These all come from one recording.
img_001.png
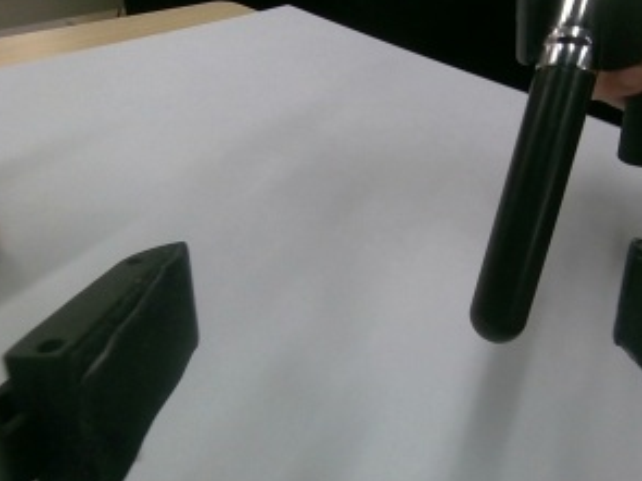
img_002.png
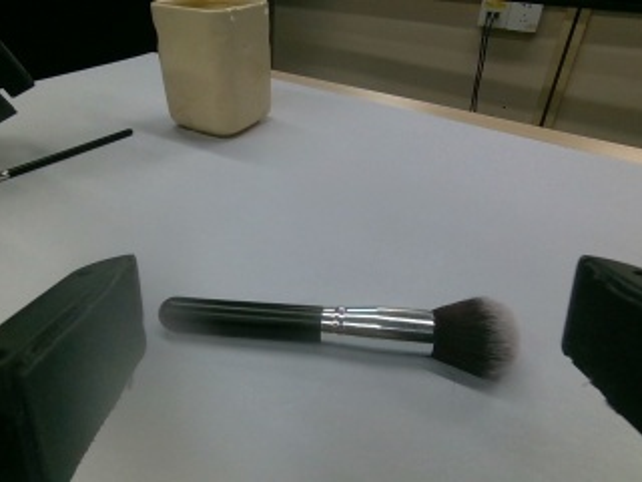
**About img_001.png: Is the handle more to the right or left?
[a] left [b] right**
b

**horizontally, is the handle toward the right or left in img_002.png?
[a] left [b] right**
a

